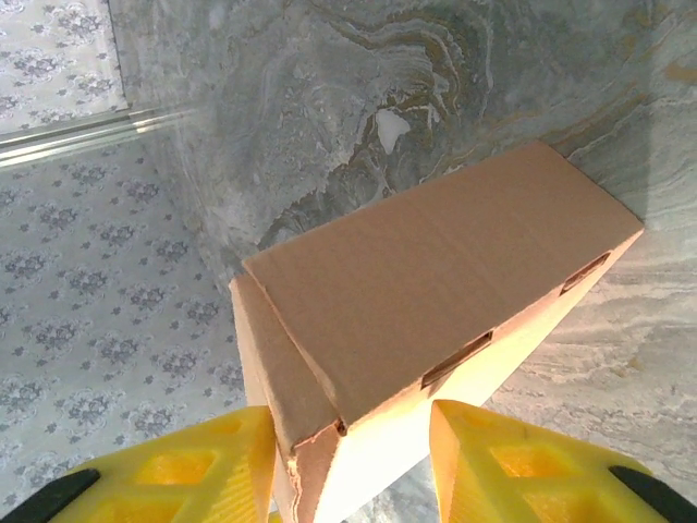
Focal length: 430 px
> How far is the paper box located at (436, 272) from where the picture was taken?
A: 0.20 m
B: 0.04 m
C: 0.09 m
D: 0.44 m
C
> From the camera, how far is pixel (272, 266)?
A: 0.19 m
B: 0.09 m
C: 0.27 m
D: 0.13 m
B
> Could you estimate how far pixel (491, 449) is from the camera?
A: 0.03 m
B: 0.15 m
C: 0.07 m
C
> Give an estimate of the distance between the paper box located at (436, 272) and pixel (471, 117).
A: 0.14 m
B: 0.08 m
B
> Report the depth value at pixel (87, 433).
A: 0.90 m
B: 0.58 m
B
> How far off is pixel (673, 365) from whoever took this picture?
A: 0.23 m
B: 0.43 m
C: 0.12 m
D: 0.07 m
C
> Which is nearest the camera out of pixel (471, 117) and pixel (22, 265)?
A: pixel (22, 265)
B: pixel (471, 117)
B
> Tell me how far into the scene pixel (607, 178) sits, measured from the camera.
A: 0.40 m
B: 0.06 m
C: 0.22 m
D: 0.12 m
D
